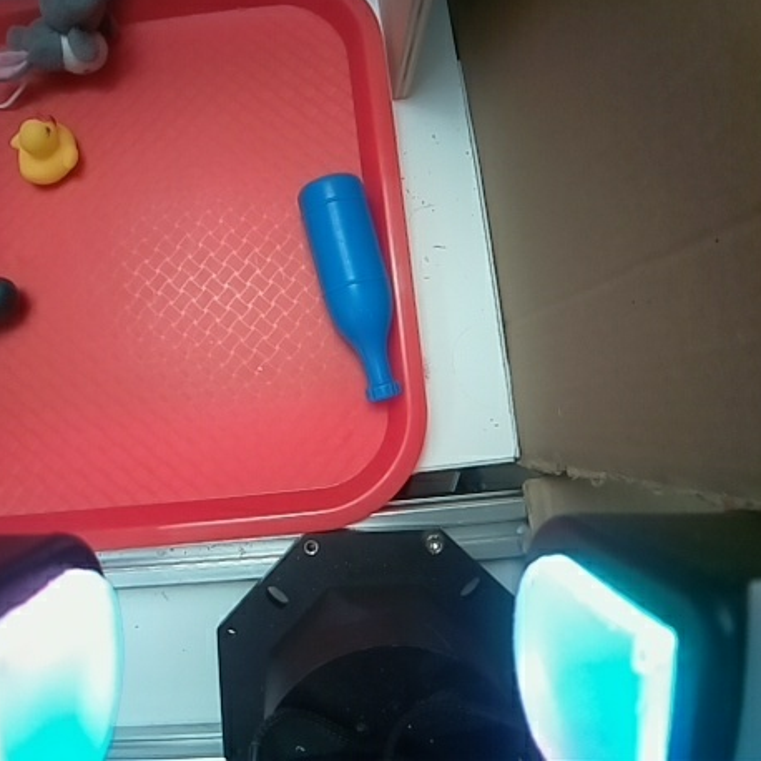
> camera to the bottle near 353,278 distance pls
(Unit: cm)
26.0 cm, roughly.
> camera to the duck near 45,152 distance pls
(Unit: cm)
27.9 cm, roughly.
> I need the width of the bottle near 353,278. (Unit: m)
The bottle near 353,278: about 0.032 m.
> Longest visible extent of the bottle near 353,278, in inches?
Maybe 4.4 in.
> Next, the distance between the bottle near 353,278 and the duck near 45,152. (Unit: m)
My estimate is 0.173 m.
